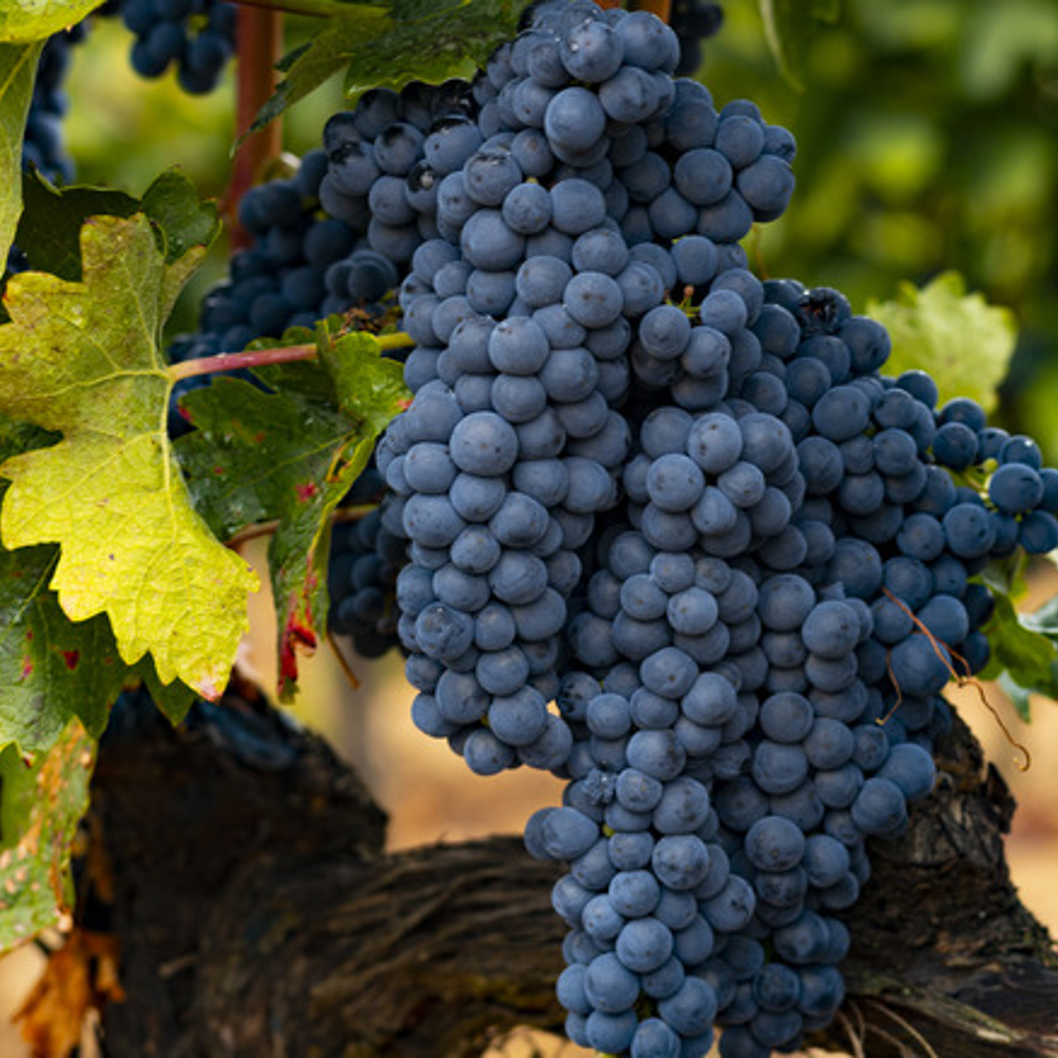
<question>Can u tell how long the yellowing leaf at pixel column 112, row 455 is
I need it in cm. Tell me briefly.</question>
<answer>Estimated 10.2 cm.</answer>
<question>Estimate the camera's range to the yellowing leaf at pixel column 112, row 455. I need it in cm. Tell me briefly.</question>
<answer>About 55.3 cm.</answer>
